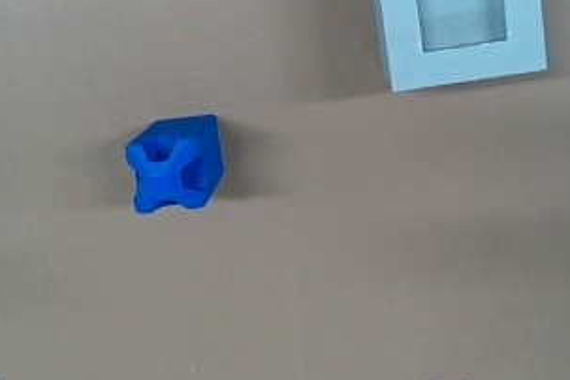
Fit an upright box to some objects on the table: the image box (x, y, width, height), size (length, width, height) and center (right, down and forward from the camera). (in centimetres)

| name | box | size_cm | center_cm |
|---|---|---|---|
| blue plastic block | [126, 115, 98, 99] | [5.2, 4.6, 9.4] | [-6.6, -2.3, 47.6] |

